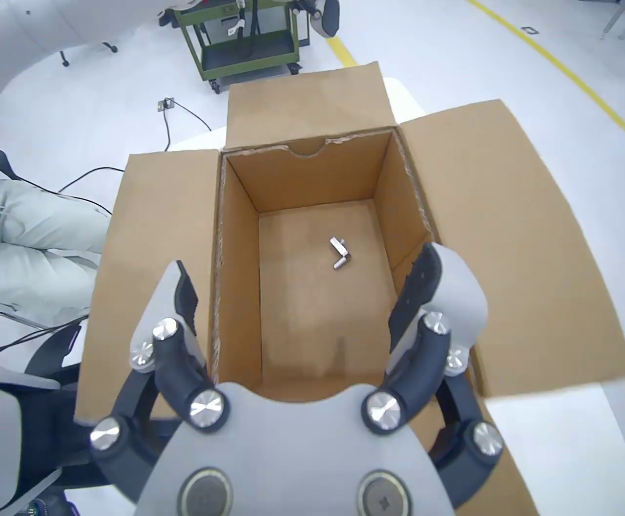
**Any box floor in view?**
yep

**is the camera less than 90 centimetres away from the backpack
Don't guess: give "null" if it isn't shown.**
null

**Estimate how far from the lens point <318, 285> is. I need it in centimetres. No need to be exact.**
38 centimetres

